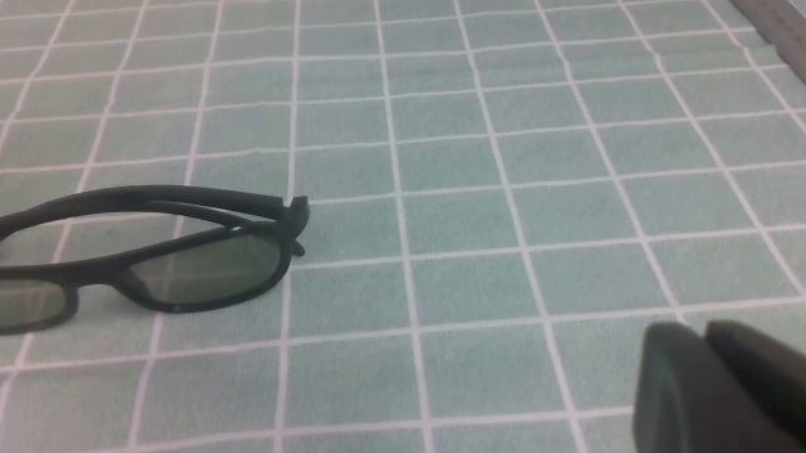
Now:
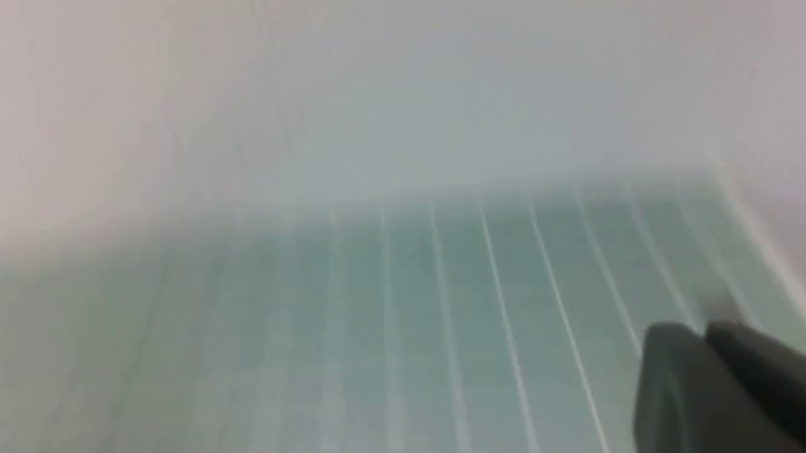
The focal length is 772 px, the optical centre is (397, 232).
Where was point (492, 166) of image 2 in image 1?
out of view
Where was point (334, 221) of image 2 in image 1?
out of view
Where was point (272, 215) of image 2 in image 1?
out of view
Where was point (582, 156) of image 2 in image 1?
out of view
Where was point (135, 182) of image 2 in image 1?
out of view
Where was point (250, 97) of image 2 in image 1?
out of view
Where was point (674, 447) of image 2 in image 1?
on the gripper
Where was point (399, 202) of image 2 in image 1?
out of view
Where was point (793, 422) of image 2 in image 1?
on the gripper
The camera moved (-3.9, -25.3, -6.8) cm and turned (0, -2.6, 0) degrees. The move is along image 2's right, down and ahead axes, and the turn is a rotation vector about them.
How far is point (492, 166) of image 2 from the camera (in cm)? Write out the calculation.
In image 1: out of view, so can't triangulate
Depth ≈ 64.2 cm
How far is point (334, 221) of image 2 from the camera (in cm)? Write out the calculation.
In image 1: out of view, so can't triangulate
Depth ≈ 67.1 cm
